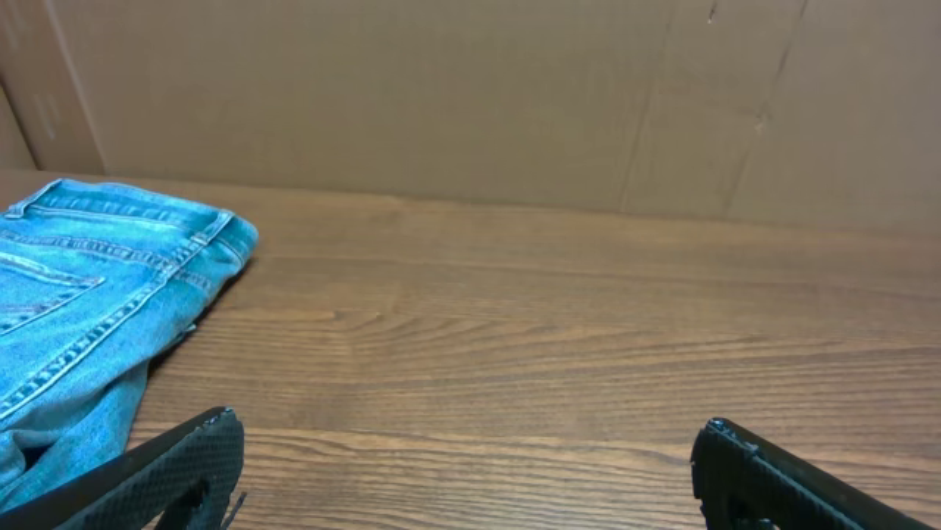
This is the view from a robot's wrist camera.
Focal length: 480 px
Tell me the gap between the fingertips and the cloth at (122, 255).

380 mm

